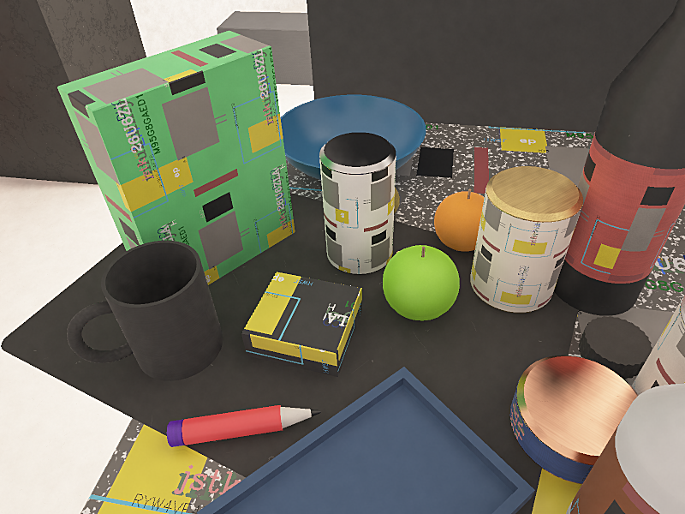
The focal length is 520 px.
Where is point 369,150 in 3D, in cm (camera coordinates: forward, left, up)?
(44.0, -2.3, 9.1)

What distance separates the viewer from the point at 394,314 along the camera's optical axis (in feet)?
1.52

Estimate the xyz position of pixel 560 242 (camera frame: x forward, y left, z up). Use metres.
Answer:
(0.405, -0.171, 0.011)

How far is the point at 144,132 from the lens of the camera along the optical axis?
1.245 ft

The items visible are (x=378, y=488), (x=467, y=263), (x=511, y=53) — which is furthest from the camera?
(x=511, y=53)

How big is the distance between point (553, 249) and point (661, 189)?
84 mm

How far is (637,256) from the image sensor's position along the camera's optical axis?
406 mm

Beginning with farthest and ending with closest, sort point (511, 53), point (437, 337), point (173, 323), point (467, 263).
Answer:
point (511, 53)
point (467, 263)
point (437, 337)
point (173, 323)

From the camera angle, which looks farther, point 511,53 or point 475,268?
point 511,53

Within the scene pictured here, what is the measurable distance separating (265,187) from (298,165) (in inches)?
3.79

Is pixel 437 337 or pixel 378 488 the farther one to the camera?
pixel 437 337

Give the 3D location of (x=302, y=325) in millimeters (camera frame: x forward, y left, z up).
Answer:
(417, 32, -56)

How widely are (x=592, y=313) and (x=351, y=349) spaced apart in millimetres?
215

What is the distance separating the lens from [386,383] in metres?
0.40

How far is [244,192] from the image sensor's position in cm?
47.6

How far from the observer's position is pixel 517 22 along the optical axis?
755 mm

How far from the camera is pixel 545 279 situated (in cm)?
43.0

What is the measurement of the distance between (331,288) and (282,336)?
64 mm

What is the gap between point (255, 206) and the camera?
495mm

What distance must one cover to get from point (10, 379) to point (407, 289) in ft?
5.25

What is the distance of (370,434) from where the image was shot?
37.4cm

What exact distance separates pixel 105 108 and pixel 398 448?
1.019ft

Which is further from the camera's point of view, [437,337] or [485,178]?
[485,178]
